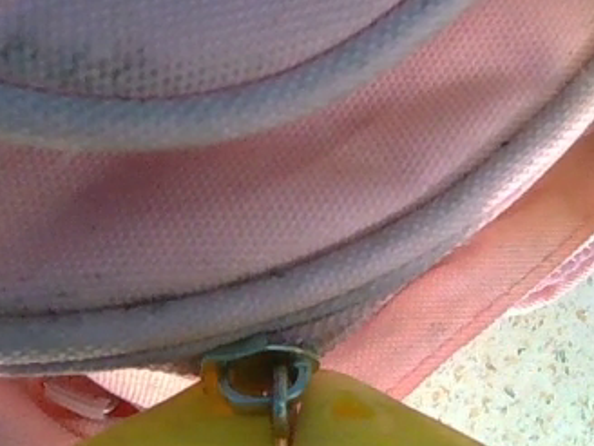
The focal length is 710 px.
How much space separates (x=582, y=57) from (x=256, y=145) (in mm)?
44

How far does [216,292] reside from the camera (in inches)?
2.93

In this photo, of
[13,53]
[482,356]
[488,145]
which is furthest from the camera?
[482,356]

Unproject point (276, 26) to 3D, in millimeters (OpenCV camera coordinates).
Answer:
(-2, -18, 64)

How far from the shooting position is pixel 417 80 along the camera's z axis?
78 millimetres

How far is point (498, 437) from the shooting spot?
25.7 cm

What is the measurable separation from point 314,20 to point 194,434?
0.044 meters

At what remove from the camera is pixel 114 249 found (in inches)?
2.78

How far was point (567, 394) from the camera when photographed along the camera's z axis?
0.270 m

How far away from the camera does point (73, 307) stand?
71 mm

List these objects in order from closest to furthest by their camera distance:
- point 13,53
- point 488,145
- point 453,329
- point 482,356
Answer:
point 13,53
point 488,145
point 453,329
point 482,356

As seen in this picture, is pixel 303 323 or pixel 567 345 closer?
pixel 303 323

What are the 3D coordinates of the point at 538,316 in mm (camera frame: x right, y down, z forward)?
(86, 33, 257)

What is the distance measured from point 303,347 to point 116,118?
36mm

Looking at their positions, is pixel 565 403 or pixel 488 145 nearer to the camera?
pixel 488 145

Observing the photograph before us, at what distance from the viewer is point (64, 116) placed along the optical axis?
6.0 centimetres

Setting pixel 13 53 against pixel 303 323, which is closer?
pixel 13 53

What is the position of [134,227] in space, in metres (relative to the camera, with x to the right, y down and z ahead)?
(-0.016, 0.000, 0.071)

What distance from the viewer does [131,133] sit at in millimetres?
62

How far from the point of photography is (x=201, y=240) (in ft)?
0.238

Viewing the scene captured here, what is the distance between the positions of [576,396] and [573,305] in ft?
0.116

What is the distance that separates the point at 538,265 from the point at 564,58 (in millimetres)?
42
